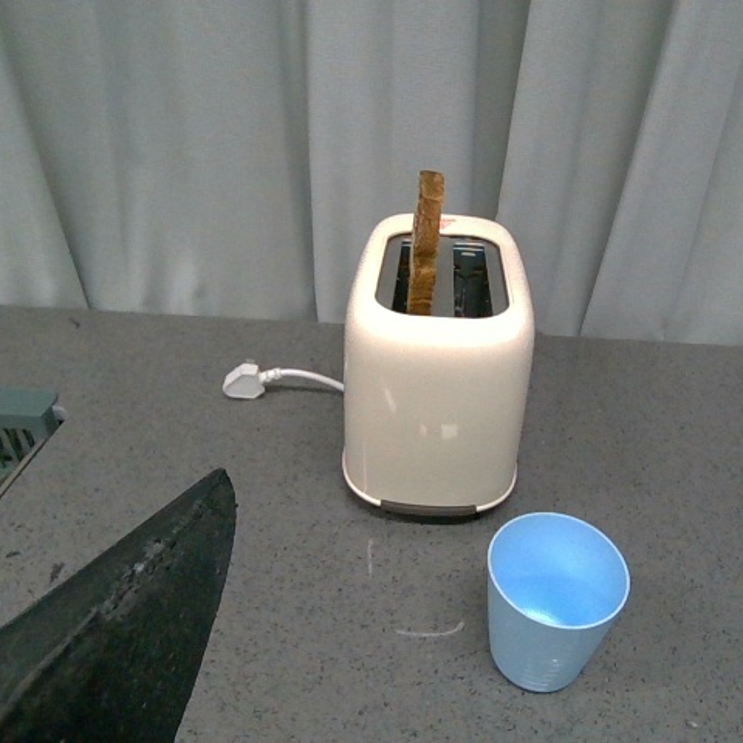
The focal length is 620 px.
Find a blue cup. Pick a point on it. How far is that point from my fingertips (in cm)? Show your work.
Where the fingertips would meet: pixel (493, 493), depth ≈ 10.2 cm
Blue cup: pixel (558, 573), depth ≈ 39.1 cm
Forward = object depth − fingertip depth = 39.1 − 10.2 = 28.9 cm
Right of the fingertips ≈ 7.0 cm
Down from the fingertips ≈ 10.4 cm
Straight-line distance = √(forward² + right² + down²) = √(28.9² + 7.0² + 10.4²) = 31.5 cm
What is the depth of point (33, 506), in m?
0.465
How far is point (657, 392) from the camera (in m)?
0.638
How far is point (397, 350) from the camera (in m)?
0.395
